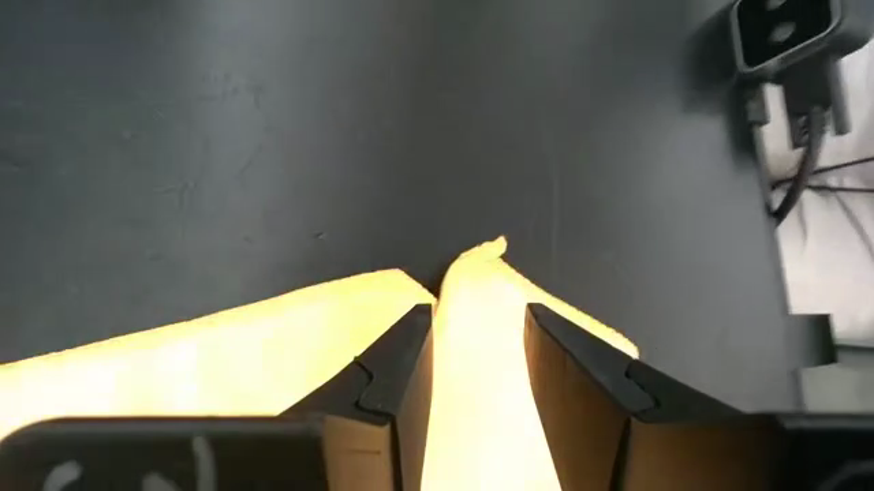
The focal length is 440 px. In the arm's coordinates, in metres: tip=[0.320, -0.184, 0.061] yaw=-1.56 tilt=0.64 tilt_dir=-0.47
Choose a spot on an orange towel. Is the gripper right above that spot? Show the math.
Orange towel: pixel (475, 293)
Where the gripper would land: (412, 332)
Offset right in the image ~ 0.020 m
Offset up in the image ~ 0.014 m
Image right, in the arm's axes = (cos(yaw), sin(yaw)) = (cos(-1.56), sin(-1.56)) = (0.011, -1.000)
Image up, in the arm's axes = (-sin(yaw), cos(yaw)) = (1.000, 0.011)
Move = offset right * image right + offset up * image up = 0.020 * (0.011, -1.000) + 0.014 * (1.000, 0.011) = (0.014, -0.020) m
Goal = tip + move = (0.320, -0.184) + (0.014, -0.020) = (0.334, -0.204) m
Length of the move = sqrt(0.014**2 + (-0.020)**2) = 0.024 m
Lined up (within 0.02 m)? 0.024 >= 0.02, so no
